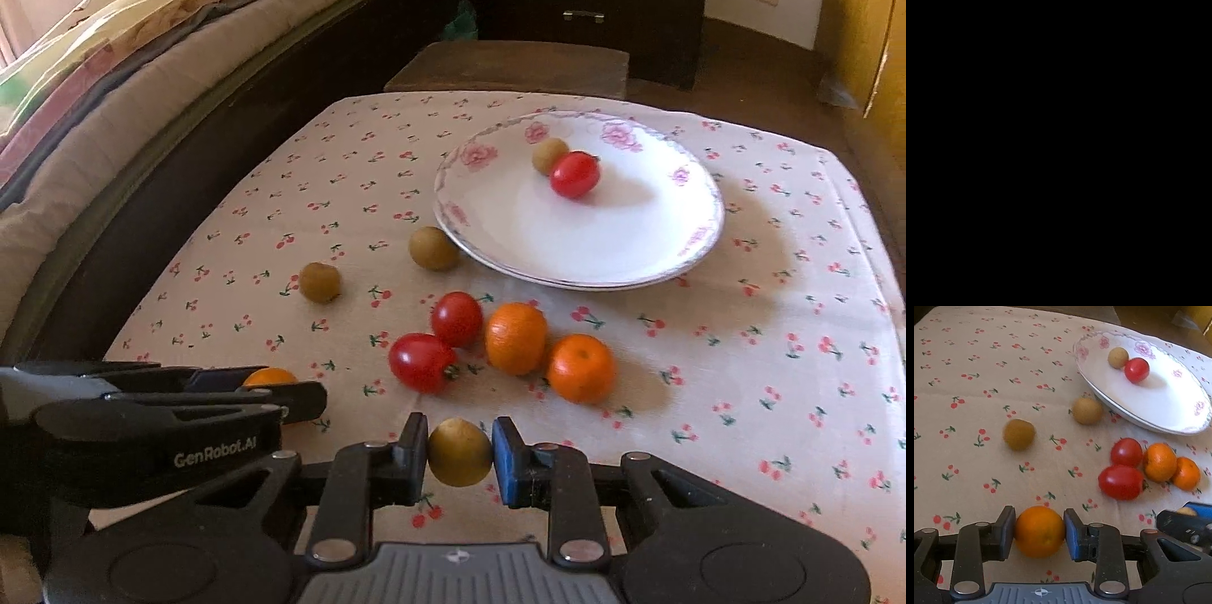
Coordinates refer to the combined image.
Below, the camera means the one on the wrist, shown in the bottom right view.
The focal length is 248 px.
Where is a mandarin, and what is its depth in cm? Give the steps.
Pixel: (1039, 530)
Edges: (1039, 505), (1039, 558)
Size in the image = 558 - 505 = 53 px
Actual size ≈ 3.1 cm
Depth = focal length · actual size / size in the image = 248 · 3.1 / 53 = 14.5 cm
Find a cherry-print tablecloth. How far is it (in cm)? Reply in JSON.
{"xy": [926, 439], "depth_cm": 19.1}
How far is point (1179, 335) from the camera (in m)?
1.039
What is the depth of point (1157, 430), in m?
0.214
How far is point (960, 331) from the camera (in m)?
0.298
